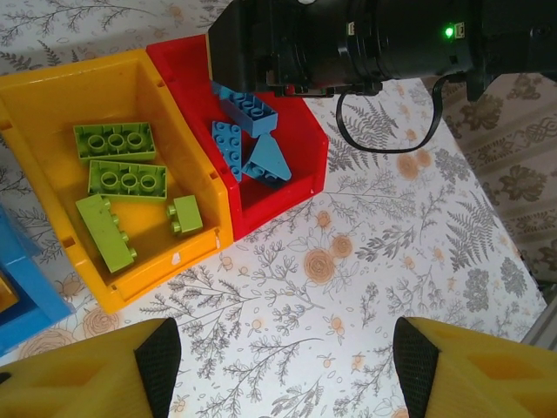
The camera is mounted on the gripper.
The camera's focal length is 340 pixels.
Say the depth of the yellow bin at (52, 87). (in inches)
9.8 inches, roughly.
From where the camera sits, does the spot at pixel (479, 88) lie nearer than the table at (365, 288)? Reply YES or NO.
YES.
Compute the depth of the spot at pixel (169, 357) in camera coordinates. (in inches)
3.4 inches, roughly.
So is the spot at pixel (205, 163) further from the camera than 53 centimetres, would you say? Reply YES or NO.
NO.
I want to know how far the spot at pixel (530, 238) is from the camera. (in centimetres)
59.3 centimetres from the camera.
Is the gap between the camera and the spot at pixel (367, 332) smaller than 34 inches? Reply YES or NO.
YES.
